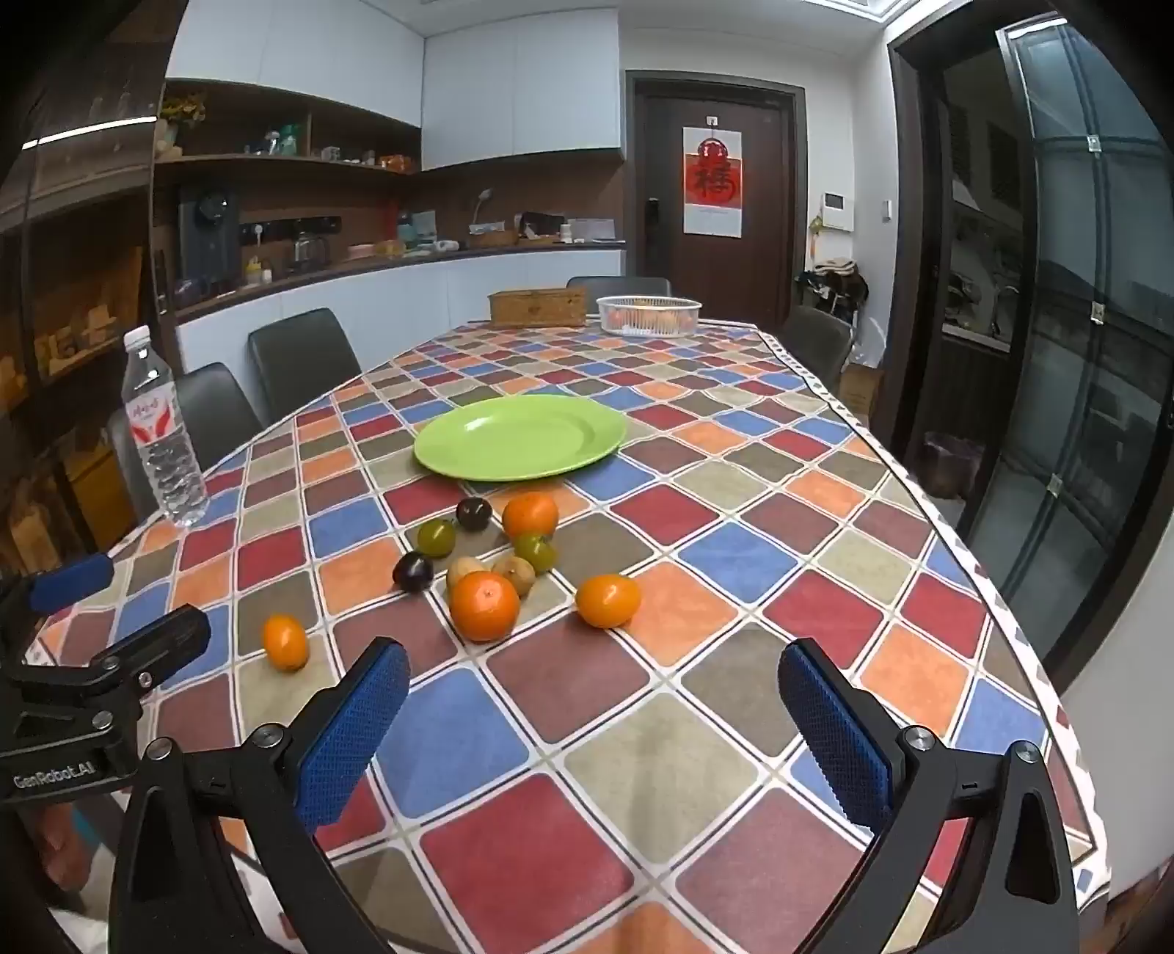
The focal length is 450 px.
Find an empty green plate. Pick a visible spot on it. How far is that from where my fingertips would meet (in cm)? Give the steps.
Where the fingertips would meet: at (597, 630), depth ≈ 12.9 cm
Empty green plate: at (519, 435), depth ≈ 48.1 cm
Forward = object depth − fingertip depth = 48.1 − 12.9 = 35.2 cm
Right of the fingertips ≈ -8.1 cm
Down from the fingertips ≈ -11.3 cm
Distance = √(forward² + right² + down²) = √(35.2² + (-8.1)² + (-11.3)²) = 37.8 cm
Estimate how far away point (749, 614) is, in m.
0.260
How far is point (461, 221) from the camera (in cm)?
207.1
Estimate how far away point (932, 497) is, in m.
1.734
